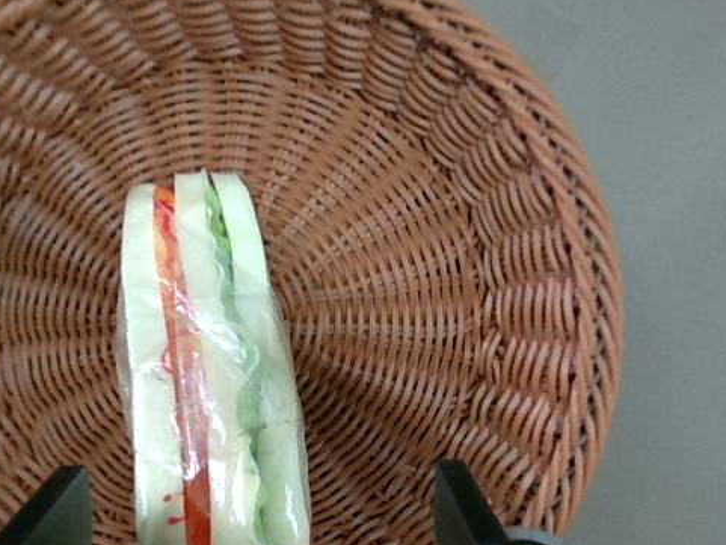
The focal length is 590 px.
<question>After a quarter turn to the left, which edge would the sandwich be closer to, the bottom or top?</question>
<answer>bottom</answer>
<question>Measuring x from the photo's centre, increasing to the left, is the sandwich's horizontal error positive or negative?</question>
<answer>positive</answer>
